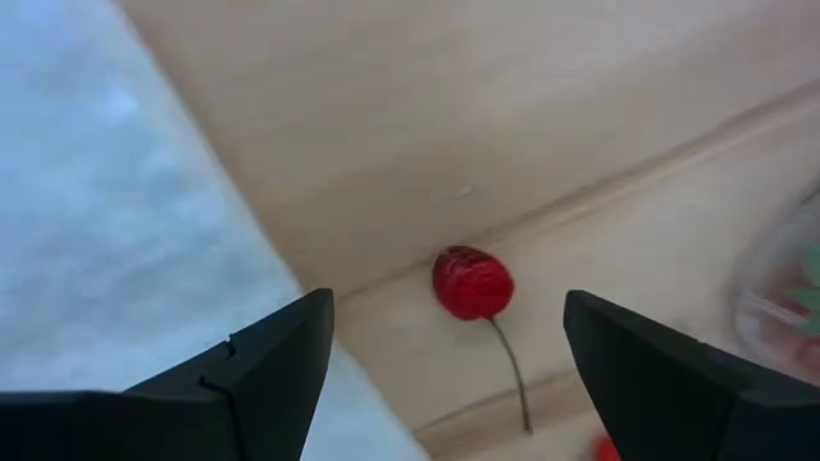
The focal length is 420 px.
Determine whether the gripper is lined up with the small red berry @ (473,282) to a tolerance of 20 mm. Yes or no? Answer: Yes
